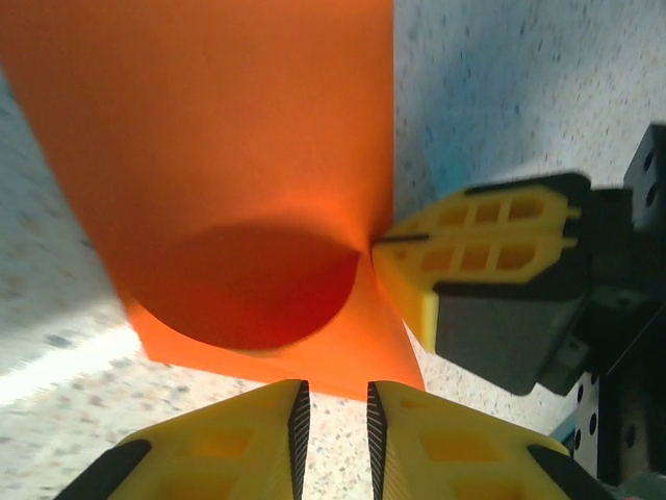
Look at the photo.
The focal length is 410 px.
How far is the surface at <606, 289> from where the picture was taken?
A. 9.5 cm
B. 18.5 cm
A
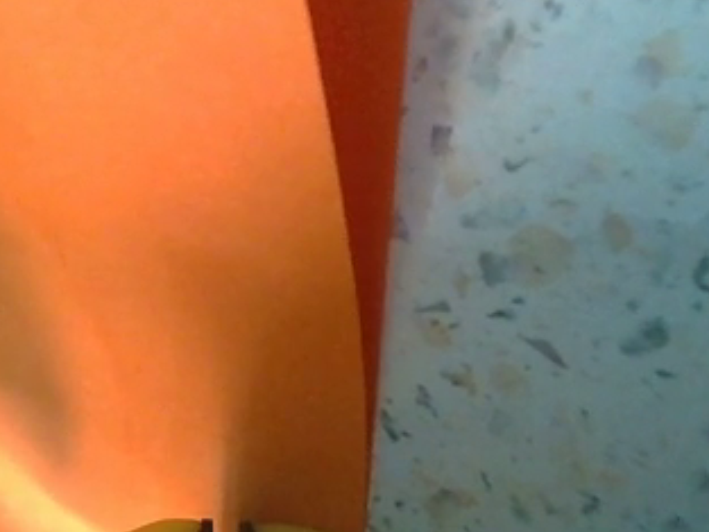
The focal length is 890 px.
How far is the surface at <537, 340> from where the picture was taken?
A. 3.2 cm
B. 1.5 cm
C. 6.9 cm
C
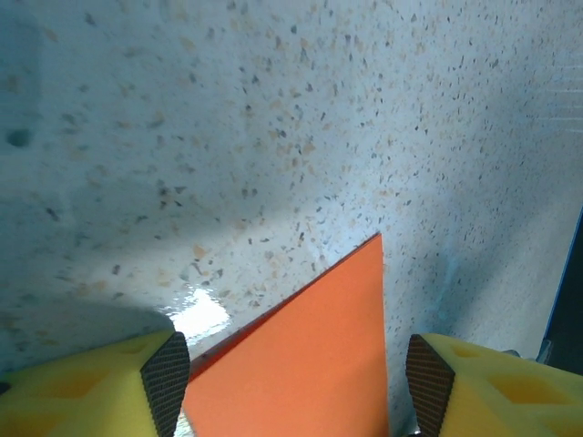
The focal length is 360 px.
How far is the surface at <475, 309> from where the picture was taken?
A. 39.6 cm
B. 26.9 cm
B
